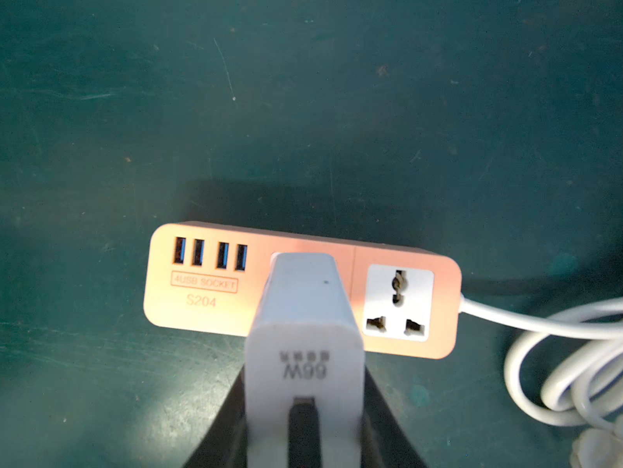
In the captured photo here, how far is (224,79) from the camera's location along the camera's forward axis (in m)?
0.16

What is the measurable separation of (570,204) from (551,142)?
1.53 inches

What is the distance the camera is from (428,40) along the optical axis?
0.17m

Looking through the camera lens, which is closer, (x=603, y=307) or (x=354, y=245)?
(x=354, y=245)

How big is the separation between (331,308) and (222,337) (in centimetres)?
11.6

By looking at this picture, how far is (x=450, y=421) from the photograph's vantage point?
0.569ft

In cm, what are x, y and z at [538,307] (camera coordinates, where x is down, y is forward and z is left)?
(4.2, 17.4, -14.1)

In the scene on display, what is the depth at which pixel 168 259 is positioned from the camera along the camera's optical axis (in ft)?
0.42

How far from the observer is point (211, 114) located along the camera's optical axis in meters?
0.16

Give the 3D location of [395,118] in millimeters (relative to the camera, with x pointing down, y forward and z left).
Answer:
(-68, 166, -53)

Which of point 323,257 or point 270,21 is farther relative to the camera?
point 270,21

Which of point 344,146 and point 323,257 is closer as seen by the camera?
point 323,257

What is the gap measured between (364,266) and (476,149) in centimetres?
10.8

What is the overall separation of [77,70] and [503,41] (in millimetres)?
271

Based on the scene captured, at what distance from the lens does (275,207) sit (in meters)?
0.16

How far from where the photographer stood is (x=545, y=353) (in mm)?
174

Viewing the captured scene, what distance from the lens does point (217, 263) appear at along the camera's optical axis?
130 mm

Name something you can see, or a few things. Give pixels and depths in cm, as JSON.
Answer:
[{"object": "salmon-orange power strip", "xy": [202, 299], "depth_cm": 13.0}, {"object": "white charger block", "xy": [303, 315], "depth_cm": 6.7}]
